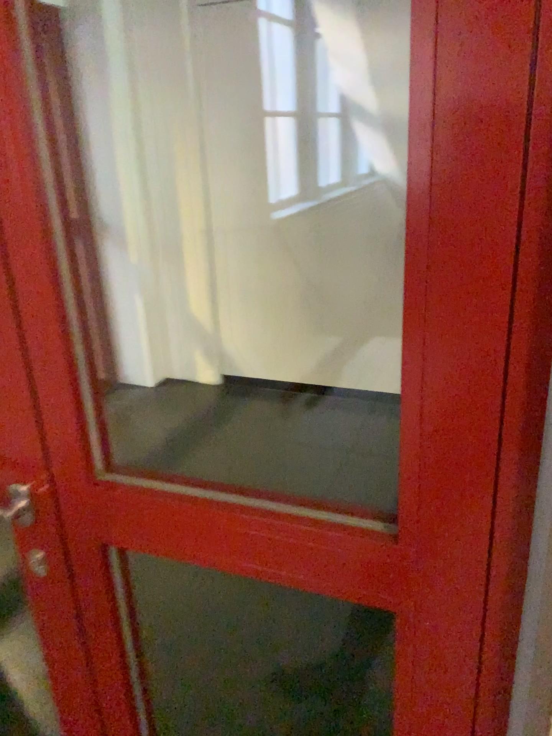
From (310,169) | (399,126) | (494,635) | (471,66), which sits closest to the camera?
(471,66)

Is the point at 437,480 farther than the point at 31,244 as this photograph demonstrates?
No

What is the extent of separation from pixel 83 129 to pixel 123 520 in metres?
3.18

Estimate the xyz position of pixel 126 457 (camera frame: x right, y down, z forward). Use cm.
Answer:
(-76, 50, 312)

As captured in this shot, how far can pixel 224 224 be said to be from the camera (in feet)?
11.8

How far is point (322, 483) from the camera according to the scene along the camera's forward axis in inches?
108

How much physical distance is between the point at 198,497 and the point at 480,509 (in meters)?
0.34

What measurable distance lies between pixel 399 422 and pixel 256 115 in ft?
9.86

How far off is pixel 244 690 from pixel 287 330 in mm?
2221

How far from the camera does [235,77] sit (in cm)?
327

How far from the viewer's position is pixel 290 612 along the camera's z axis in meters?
2.06

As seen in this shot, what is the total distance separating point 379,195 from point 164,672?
2426mm

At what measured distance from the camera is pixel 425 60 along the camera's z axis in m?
0.48

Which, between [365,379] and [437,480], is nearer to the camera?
[437,480]

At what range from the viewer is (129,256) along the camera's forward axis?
3.74m

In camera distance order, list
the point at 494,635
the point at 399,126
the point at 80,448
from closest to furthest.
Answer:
1. the point at 494,635
2. the point at 80,448
3. the point at 399,126

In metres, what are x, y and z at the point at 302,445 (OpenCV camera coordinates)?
(0.14, 0.44, 3.12)

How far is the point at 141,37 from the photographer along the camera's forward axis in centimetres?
334

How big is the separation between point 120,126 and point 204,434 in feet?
5.89

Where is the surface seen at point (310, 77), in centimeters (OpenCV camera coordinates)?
(18, -144, 312)

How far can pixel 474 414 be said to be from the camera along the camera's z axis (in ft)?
1.86

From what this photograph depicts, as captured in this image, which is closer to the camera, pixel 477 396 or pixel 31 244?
pixel 477 396

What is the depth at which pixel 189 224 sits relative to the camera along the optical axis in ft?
12.0
